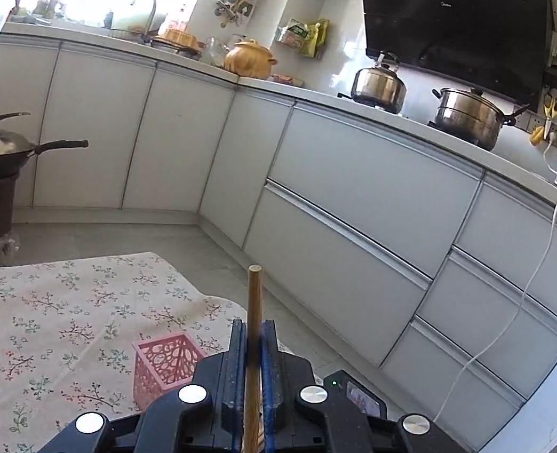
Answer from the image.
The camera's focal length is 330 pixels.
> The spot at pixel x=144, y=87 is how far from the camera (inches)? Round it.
45 inches
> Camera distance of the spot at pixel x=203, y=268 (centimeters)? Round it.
130 centimeters
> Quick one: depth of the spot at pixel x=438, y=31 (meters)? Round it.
1.14 meters
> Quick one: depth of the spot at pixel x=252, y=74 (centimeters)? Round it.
135 centimeters
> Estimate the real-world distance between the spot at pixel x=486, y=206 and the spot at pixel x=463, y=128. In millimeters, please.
368 millimeters
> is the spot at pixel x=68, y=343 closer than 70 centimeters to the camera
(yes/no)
Yes
